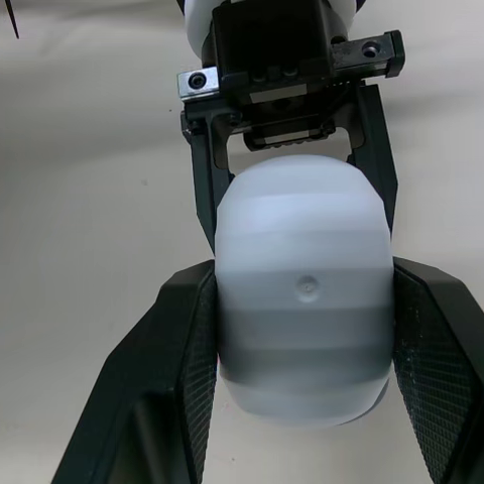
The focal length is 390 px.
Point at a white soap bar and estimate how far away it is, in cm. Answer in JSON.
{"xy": [305, 262], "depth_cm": 8.2}
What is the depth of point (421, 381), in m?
0.075
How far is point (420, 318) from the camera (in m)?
0.074
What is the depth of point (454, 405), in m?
0.063
